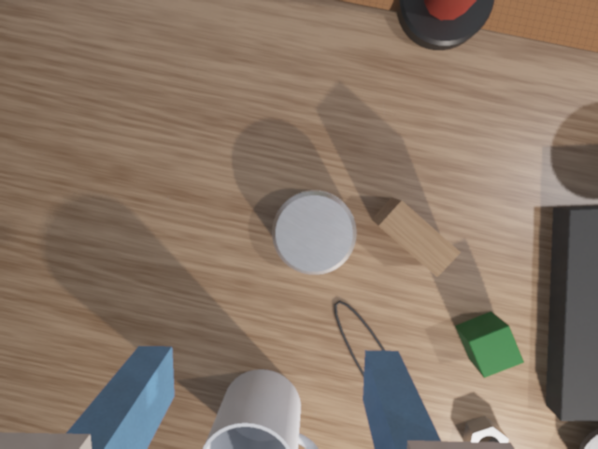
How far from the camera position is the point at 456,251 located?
0.379m

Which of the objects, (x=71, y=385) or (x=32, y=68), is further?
(x=71, y=385)

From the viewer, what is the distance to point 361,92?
0.413 meters

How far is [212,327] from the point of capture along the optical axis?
454mm

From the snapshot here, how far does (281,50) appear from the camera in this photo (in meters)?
0.411

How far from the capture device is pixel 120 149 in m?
0.432

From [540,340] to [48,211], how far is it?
0.561 m

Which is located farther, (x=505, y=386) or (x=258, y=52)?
(x=505, y=386)

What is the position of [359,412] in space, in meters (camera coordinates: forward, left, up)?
(0.459, -0.069, -0.215)

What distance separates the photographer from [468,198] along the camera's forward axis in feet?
1.386

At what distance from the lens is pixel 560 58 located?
0.400 metres

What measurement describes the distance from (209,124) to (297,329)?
0.797 ft

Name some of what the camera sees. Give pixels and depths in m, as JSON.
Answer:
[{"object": "mug", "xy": [262, 410], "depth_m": 0.382}, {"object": "can", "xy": [314, 232], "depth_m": 0.399}, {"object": "block", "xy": [416, 236], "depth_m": 0.379}, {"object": "nut", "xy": [482, 429], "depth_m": 0.435}]

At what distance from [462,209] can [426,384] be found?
0.659 feet

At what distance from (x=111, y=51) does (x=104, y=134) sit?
0.279 feet

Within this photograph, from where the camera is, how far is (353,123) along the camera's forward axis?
1.370 feet

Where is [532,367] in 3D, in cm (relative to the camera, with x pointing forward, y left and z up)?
(44.3, -25.8, -15.8)
